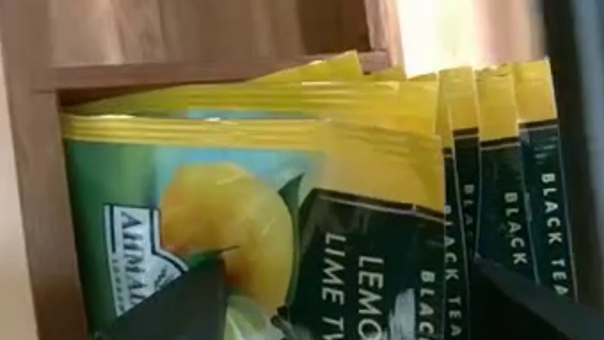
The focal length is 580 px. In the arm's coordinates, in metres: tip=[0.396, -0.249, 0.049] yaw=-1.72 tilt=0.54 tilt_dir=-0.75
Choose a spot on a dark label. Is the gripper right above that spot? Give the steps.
Dark label: at (359, 321)
Going straight down, the gripper lands at: (355, 292)
Gap right in the image ≈ -0.003 m
Gap up in the image ≈ -0.005 m
Image right, in the arm's axes = (cos(yaw), sin(yaw)) = (cos(-1.72), sin(-1.72)) = (-0.149, -0.989)
Image up, in the arm's axes = (-sin(yaw), cos(yaw)) = (0.989, -0.149)
Move = gap right * image right + gap up * image up = -0.003 * (-0.149, -0.989) + (-0.005) * (0.989, -0.149) = (-0.004, 0.004) m
Target = tip + move = (0.396, -0.249) + (-0.004, 0.004) = (0.392, -0.245) m
Distance to move = sqrt((-0.004)^2 + 0.004^2) = 0.006 m
Lined up (within 0.02 m)? 0.006 < 0.02, so yes
